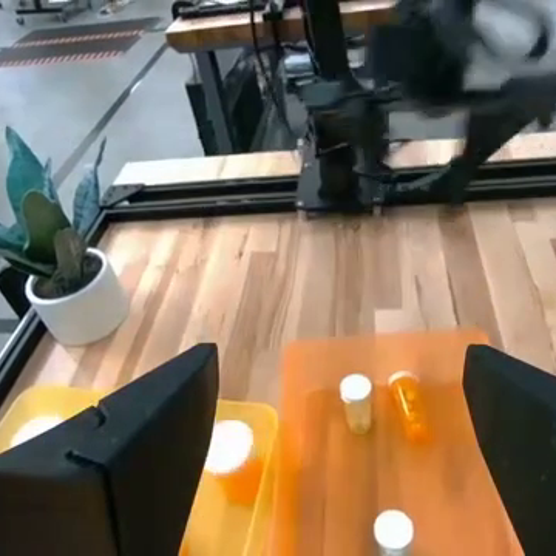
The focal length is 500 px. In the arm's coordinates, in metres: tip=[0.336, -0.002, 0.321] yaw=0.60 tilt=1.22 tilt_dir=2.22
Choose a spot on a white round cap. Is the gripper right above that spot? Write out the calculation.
White round cap: pixel (393, 524)
Going straight down, the gripper lands: below the image
Gap right in the image ≈ 0.012 m
Gap up in the image ≈ 0.084 m
Image right, in the arm's axes = (cos(yaw), sin(yaw)) = (cos(0.60), sin(0.60)) = (0.825, 0.565)
Image up, in the arm's axes = (-sin(yaw), cos(yaw)) = (-0.565, 0.825)
Move = gap right * image right + gap up * image up = 0.012 * (0.825, 0.565) + 0.084 * (-0.565, 0.825) = (-0.038, 0.076) m
Target = tip + move = (0.336, -0.002) + (-0.038, 0.076) = (0.298, 0.074) m
Distance to move = sqrt((-0.038)^2 + 0.076^2) = 0.085 m
Lined up (within 0.02 m)? 0.085 >= 0.02, so no
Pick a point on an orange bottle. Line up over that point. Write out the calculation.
Orange bottle: pixel (403, 380)
Going straight down, the gripper lands: below the image
Gap right in the image ≈ 0.041 m
Gap up in the image ≈ 0.239 m
Image right, in the arm's axes = (cos(yaw), sin(yaw)) = (cos(0.60), sin(0.60)) = (0.825, 0.565)
Image up, in the arm's axes = (-sin(yaw), cos(yaw)) = (-0.565, 0.825)
Move = gap right * image right + gap up * image up = 0.041 * (0.825, 0.565) + 0.239 * (-0.565, 0.825) = (-0.101, 0.220) m
Target = tip + move = (0.336, -0.002) + (-0.101, 0.220) = (0.235, 0.218) m
Distance to move = sqrt((-0.101)^2 + 0.220^2) = 0.242 m
Lined up before the move (within 0.02 m)? 0.242 >= 0.02, so no
